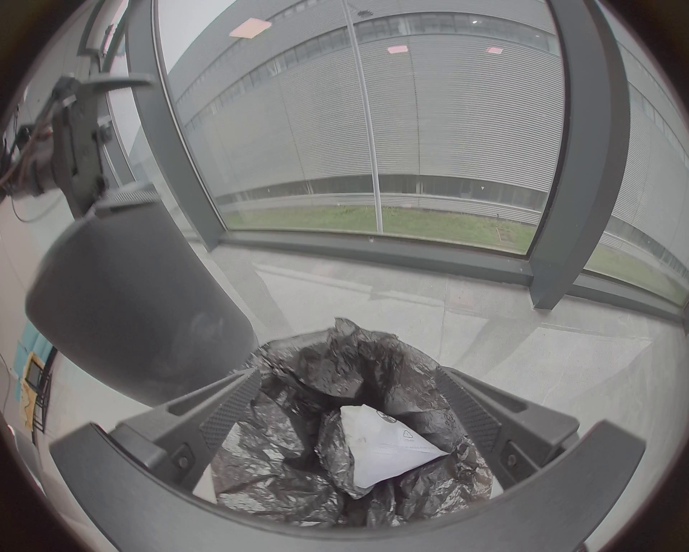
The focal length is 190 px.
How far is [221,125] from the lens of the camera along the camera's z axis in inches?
21.25

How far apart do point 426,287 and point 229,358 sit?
1.675 feet

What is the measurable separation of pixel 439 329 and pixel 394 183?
41.5 cm

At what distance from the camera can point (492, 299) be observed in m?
0.42

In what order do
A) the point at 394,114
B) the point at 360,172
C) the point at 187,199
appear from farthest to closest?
the point at 187,199, the point at 360,172, the point at 394,114

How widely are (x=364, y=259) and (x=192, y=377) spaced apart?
0.55m

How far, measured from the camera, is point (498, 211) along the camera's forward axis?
0.41 m

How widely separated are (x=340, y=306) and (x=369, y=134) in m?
0.48

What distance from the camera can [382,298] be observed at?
0.50 meters

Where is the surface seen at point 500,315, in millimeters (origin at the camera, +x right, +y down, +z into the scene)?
(402, 99, 383)

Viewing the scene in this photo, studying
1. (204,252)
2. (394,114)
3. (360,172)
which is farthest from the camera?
(204,252)

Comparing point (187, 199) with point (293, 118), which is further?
point (187, 199)

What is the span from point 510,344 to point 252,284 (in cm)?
80.7

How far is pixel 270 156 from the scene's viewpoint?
0.59m

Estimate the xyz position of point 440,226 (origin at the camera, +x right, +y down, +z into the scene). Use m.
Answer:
(0.300, -0.153, 0.524)

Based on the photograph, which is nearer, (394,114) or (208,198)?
(394,114)

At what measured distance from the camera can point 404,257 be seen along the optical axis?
54.7cm

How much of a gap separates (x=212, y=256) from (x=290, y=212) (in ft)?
1.87

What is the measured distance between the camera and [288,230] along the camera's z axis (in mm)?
799

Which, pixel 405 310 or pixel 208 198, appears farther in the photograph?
pixel 208 198

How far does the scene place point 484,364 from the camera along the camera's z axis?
0.32 m

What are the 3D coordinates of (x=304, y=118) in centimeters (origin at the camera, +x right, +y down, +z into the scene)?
(-11.6, -47.3, 45.3)

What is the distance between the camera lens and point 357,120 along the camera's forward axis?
1.356ft
